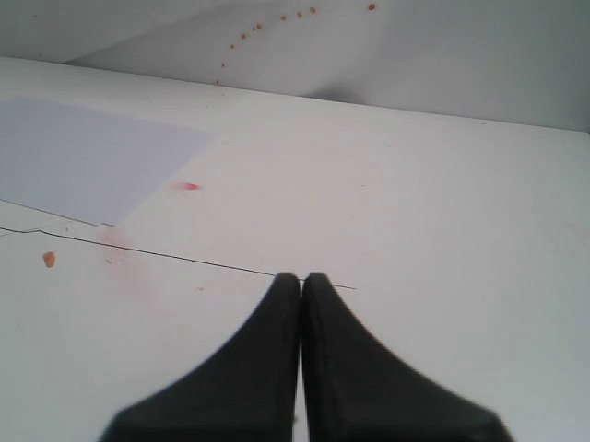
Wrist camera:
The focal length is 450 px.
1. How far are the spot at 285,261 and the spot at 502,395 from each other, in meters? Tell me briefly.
Going straight from the spot at 285,261 to the spot at 502,395 covers 0.19 meters.
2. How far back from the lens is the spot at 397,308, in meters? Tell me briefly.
From where the picture was taken, the spot at 397,308 is about 0.37 meters away.
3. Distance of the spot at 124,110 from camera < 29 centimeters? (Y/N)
N
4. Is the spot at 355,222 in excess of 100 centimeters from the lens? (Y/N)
N
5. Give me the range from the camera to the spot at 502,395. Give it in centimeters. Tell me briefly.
The range from the camera to the spot at 502,395 is 31 centimeters.
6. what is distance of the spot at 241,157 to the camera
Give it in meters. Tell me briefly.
The spot at 241,157 sits 0.55 meters from the camera.
